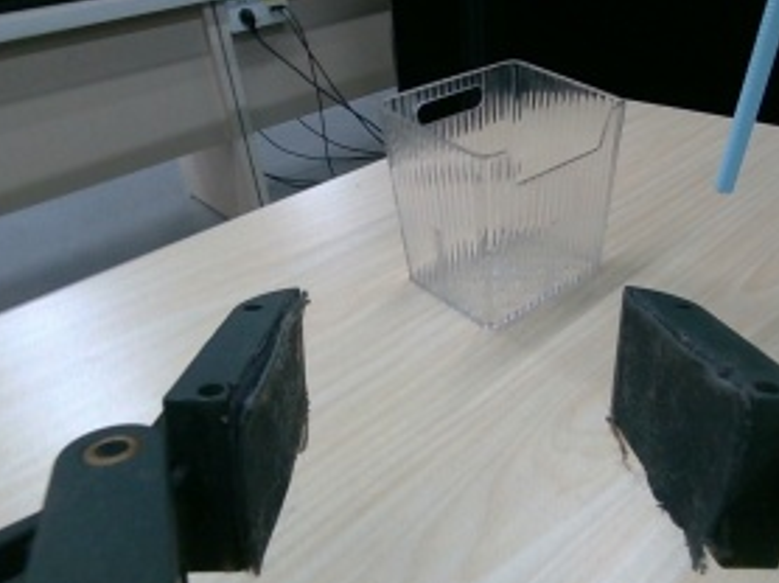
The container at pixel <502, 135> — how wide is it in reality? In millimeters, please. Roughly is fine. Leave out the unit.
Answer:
123
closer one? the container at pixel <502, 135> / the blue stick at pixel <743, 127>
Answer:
blue stick
